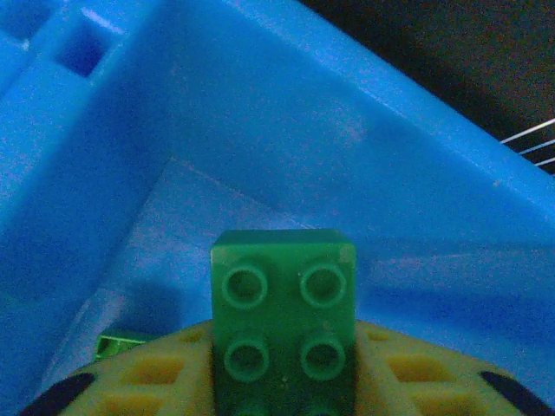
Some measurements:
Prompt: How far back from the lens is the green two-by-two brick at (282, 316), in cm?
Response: about 7.6 centimeters

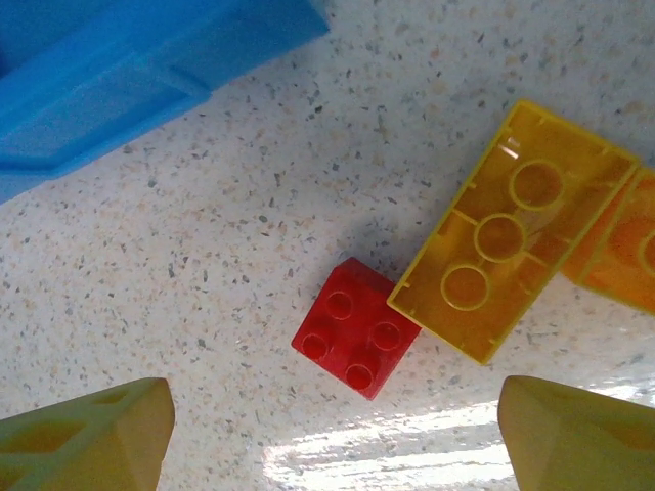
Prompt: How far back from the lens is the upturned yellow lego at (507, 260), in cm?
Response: about 10.4 centimeters

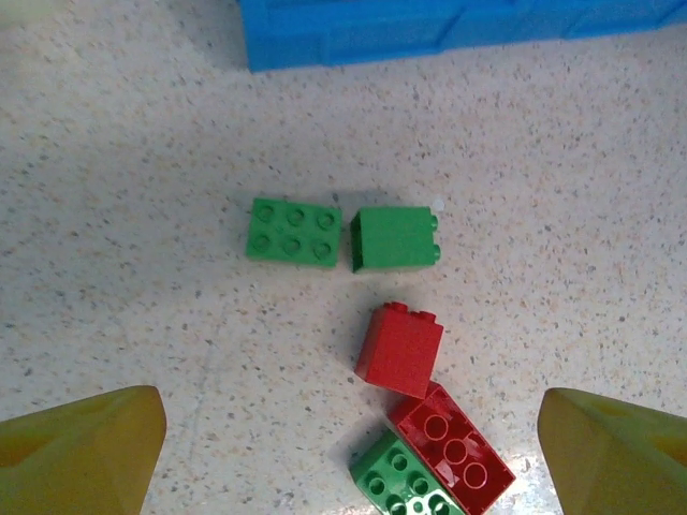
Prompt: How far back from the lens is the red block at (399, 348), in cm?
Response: about 21.0 centimeters

